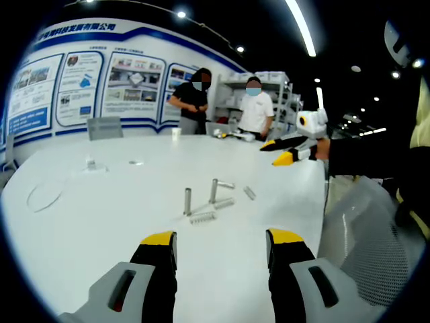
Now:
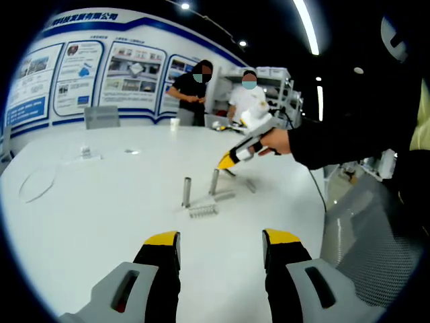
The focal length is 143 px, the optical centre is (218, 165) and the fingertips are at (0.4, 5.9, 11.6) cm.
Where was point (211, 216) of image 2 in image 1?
[210, 221]
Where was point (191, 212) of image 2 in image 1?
[192, 219]
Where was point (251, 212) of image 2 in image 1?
[250, 218]
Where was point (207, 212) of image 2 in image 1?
[207, 218]
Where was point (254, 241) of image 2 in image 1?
[255, 245]
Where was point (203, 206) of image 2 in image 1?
[203, 213]
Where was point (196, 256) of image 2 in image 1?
[196, 259]
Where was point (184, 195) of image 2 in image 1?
[185, 204]
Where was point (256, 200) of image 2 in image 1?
[255, 207]
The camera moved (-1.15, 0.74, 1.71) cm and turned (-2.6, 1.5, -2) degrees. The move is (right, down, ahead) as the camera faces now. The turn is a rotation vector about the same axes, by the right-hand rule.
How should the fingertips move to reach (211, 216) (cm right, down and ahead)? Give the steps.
Same point in image 1: (210, 221)
Lens distortion: small
With the camera's turn undone = (210, 221) rotated by (2.6, -1.5, 2) degrees = (205, 213)
Disparity in x = 205 - 211 = -6 px, too small to triangulate
Depth: about 24.2 cm
Right of the camera: about -1.3 cm
Down from the camera: about 9.0 cm
Offset = (right, down, depth) - fingertips = (-1.3, 9.0, 24.2) - (0.4, 5.9, 11.6) = (-1.7, 3.1, 12.6) cm
Would the fingertips close on that exact spot? no
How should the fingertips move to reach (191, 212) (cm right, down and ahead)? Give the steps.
Same point in image 1: (192, 219)
Lens distortion: small
With the camera's turn undone = (192, 219) rotated by (2.6, -1.5, 2) degrees = (187, 211)
Disparity in x = 187 - 191 = -4 px, too small to triangulate
Depth: about 23.6 cm
Right of the camera: about -4.7 cm
Down from the camera: about 8.2 cm
Offset = (right, down, depth) - fingertips = (-4.7, 8.2, 23.6) - (0.4, 5.9, 11.6) = (-5.1, 2.3, 12.0) cm
Would the fingertips close on that exact spot? no
